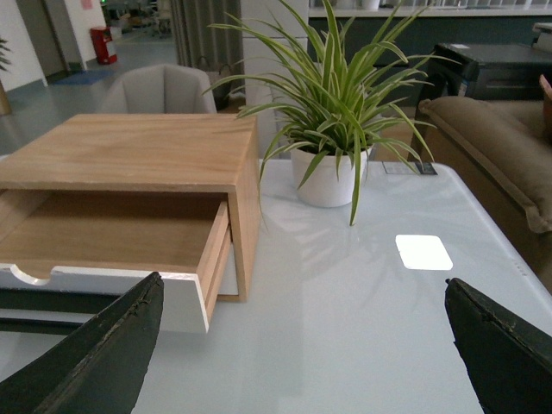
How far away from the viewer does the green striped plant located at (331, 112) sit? It's roughly 65.2 cm from the lens.
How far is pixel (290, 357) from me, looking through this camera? 46.3 cm, roughly.
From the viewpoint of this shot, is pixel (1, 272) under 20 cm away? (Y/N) N
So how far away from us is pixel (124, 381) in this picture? That's 7.9 cm.
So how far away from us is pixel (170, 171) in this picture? It's roughly 44.7 cm from the lens.
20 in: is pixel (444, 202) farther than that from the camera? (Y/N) Y
